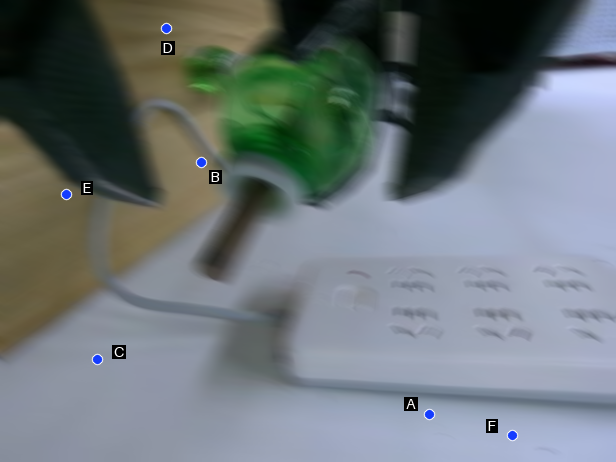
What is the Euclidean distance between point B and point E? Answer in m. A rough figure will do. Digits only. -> 0.15
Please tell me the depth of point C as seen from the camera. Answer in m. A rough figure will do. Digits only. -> 0.26
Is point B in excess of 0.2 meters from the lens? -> yes
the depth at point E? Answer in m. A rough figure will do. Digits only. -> 0.26
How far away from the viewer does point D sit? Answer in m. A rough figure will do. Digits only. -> 0.34
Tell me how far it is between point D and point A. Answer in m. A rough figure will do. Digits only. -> 0.37
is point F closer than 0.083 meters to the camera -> no
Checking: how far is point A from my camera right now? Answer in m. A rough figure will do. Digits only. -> 0.19
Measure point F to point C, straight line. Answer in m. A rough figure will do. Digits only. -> 0.26
